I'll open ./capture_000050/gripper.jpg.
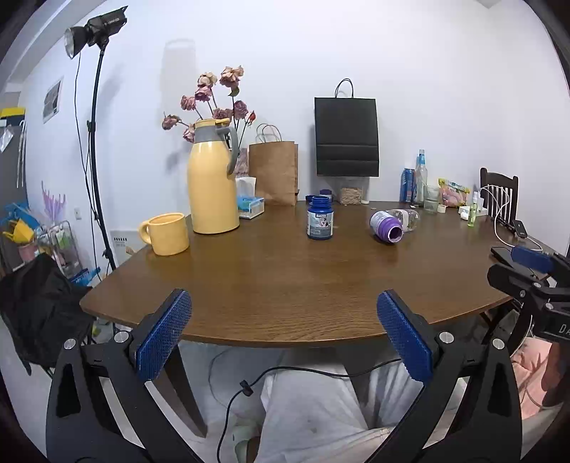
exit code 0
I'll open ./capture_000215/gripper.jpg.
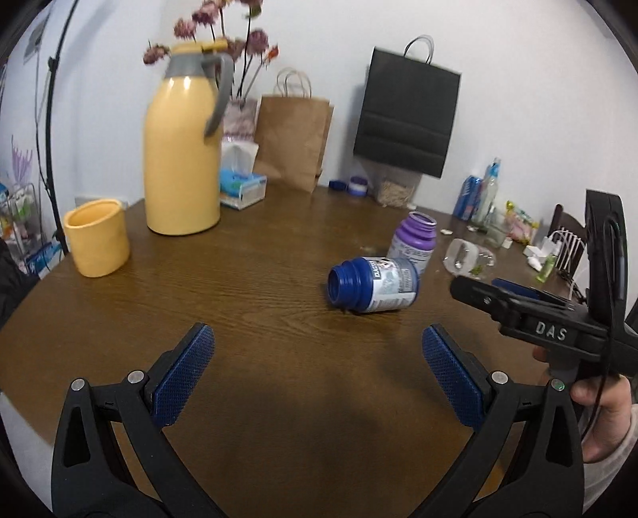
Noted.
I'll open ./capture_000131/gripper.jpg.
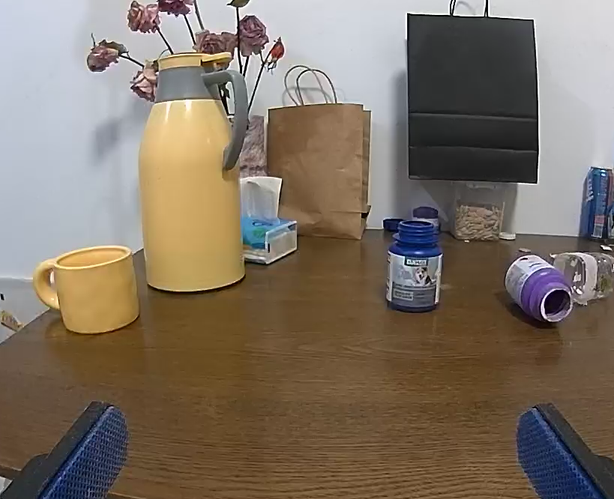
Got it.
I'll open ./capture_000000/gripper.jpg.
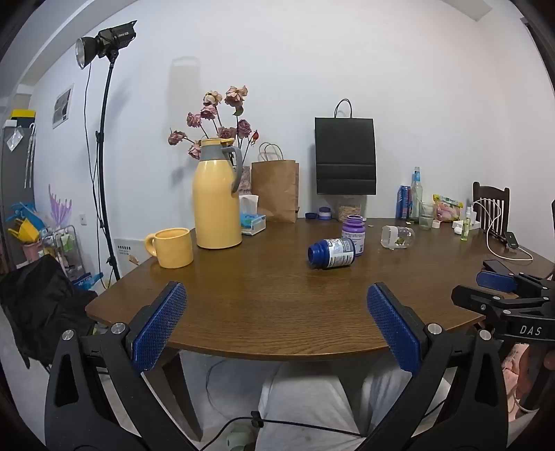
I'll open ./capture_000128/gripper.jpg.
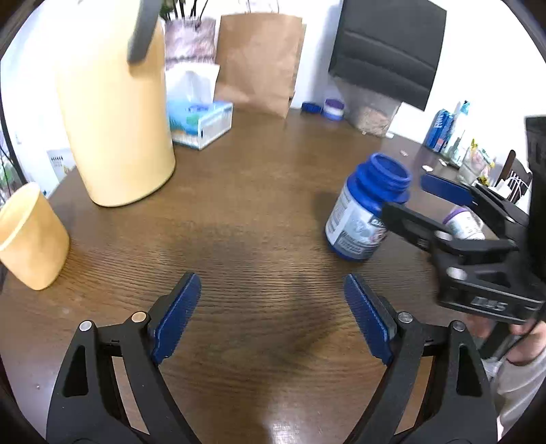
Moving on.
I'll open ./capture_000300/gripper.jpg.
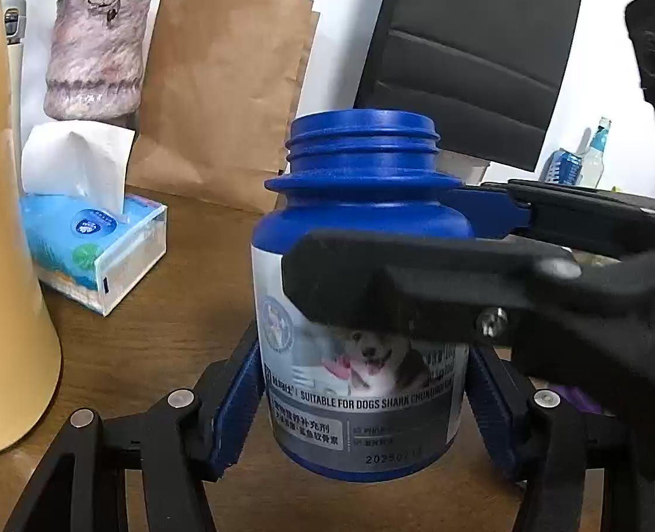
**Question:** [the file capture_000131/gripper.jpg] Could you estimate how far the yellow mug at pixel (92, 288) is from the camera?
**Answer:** It's 45.0 centimeters away.

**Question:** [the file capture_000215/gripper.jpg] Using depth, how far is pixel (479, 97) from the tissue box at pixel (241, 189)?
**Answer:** Estimated: 81.8 centimeters.

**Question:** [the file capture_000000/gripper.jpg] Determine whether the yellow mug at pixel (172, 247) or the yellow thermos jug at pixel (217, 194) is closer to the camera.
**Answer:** It's the yellow mug.

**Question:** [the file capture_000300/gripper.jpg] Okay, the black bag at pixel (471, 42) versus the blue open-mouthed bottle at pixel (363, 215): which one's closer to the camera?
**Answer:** The blue open-mouthed bottle is closest.

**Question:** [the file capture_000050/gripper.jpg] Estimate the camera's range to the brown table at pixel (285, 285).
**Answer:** That's 34.7 centimeters.

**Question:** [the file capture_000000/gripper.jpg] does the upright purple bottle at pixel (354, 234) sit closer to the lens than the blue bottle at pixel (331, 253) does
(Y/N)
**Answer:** N

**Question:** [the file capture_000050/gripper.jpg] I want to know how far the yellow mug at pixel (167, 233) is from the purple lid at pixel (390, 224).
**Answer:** approx 50.1 centimeters

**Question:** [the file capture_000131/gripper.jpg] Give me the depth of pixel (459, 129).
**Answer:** I'd estimate 80.8 centimeters.

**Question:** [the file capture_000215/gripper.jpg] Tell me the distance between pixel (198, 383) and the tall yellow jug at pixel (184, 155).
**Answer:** 29.3 centimeters or so.

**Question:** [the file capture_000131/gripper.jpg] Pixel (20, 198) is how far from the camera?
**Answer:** Somewhere near 107.0 centimeters.

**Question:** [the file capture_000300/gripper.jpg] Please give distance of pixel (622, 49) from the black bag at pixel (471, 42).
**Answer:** About 48.8 centimeters.

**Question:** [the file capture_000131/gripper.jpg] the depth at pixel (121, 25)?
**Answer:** Its depth is about 93.7 centimeters.

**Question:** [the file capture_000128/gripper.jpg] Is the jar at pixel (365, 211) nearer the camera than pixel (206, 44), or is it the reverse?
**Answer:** The jar at pixel (365, 211) is closer.

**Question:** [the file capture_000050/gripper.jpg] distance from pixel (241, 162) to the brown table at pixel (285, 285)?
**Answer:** Around 64.7 centimeters.

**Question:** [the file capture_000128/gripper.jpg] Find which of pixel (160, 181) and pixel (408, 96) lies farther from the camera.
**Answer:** My answer is pixel (408, 96).

